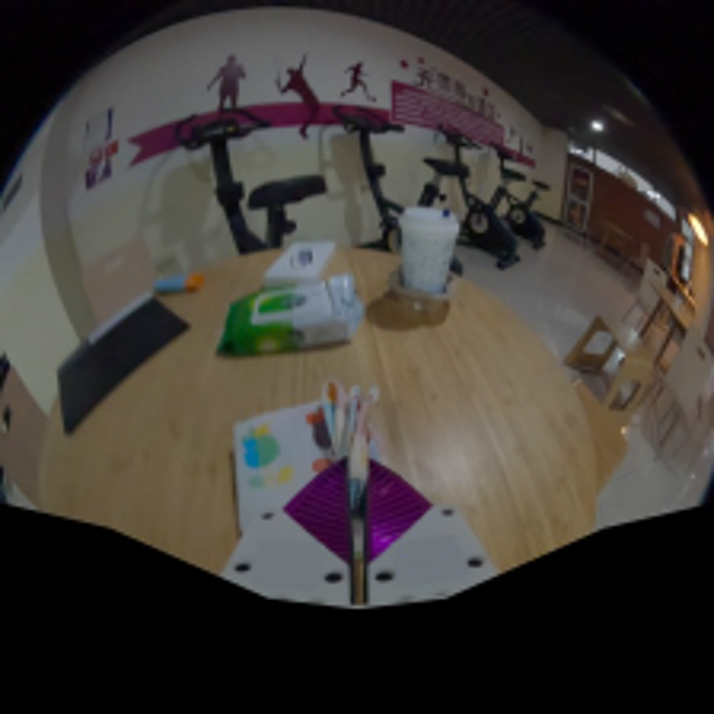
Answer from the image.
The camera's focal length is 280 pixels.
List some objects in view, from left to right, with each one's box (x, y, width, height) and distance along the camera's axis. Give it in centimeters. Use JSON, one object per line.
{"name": "black exercise bike", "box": [175, 108, 150, 147], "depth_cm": 80.3}
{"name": "green white wipes package", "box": [217, 274, 146, 83], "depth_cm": 36.2}
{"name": "white paint-splattered notebook", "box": [233, 402, 99, 130], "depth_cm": 22.2}
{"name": "white box", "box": [265, 242, 70, 45], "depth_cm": 52.5}
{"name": "black exercise bike", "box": [332, 105, 130, 169], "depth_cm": 142.8}
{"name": "white plastic cup", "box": [398, 207, 61, 86], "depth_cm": 34.7}
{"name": "black exercise bike", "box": [421, 124, 99, 147], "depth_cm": 268.0}

